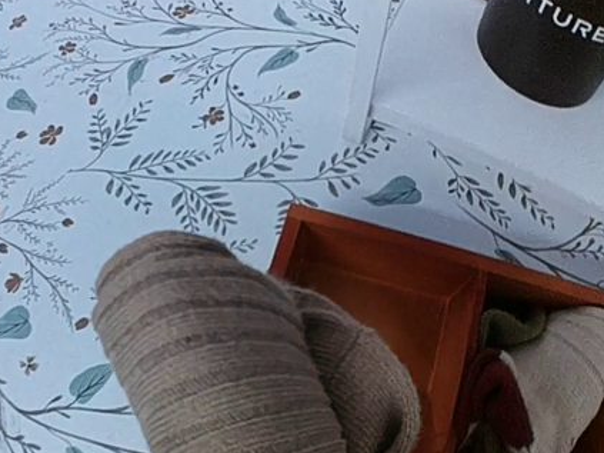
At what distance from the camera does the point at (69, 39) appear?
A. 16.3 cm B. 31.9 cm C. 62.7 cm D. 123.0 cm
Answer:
B
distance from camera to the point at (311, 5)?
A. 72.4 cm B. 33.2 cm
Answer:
B
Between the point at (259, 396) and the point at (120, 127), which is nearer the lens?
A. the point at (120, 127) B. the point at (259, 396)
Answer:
B
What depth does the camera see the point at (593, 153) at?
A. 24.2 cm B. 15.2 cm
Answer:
A
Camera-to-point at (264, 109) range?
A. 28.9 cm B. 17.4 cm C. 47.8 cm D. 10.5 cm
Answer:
A
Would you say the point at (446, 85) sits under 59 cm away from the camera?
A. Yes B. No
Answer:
A
